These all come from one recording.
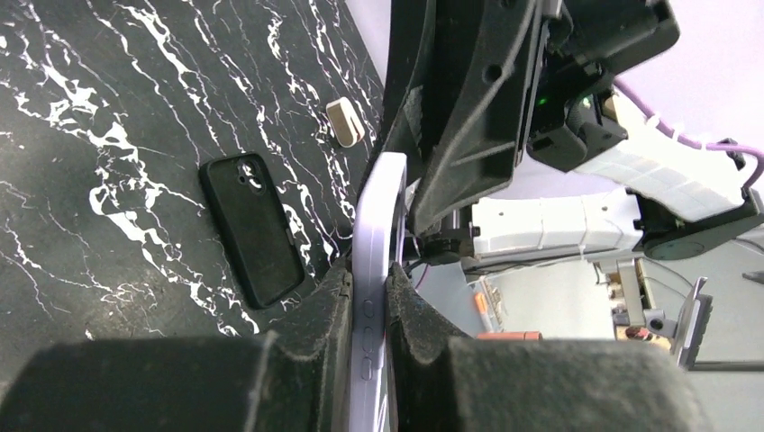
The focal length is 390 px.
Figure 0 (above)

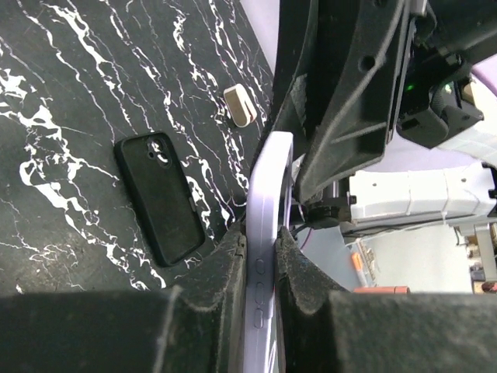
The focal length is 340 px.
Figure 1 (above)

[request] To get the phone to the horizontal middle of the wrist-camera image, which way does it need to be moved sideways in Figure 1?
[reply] right
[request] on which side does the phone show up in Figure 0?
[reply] left
